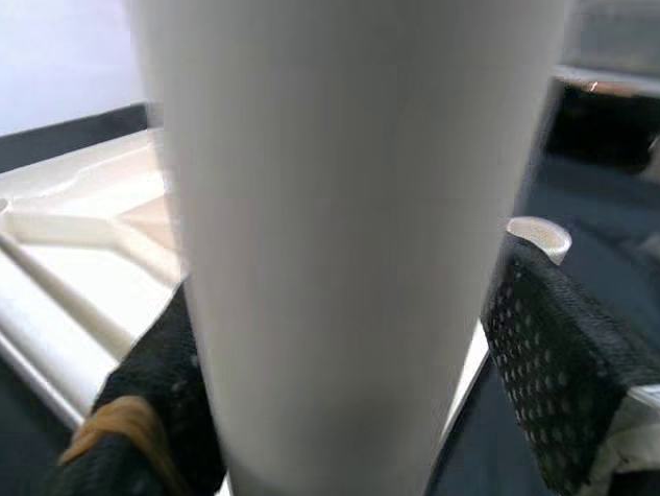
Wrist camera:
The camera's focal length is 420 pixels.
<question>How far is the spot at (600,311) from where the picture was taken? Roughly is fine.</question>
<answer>0.06 m</answer>
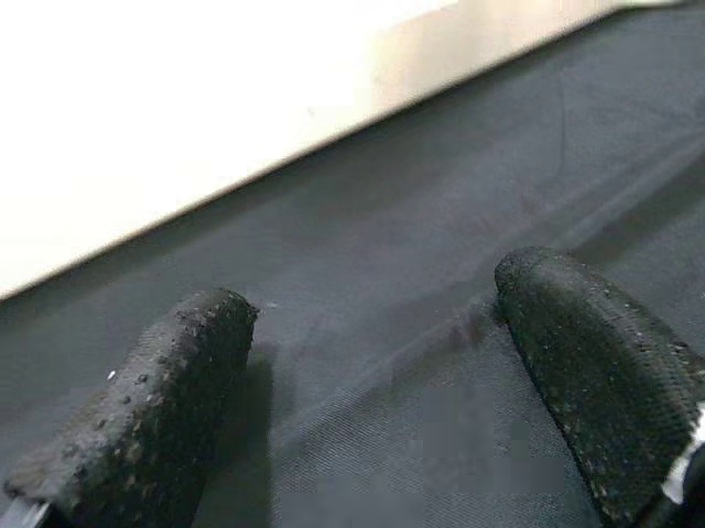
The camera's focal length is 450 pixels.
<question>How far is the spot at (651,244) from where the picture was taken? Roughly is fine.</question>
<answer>0.13 m</answer>
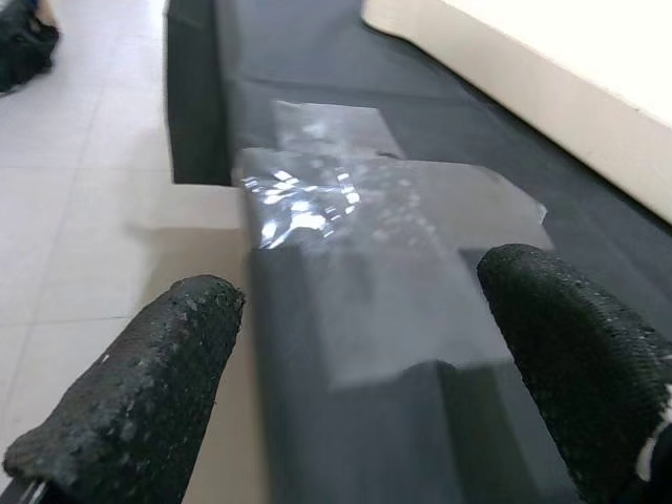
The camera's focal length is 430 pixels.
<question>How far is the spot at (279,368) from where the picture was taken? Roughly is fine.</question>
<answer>0.13 m</answer>
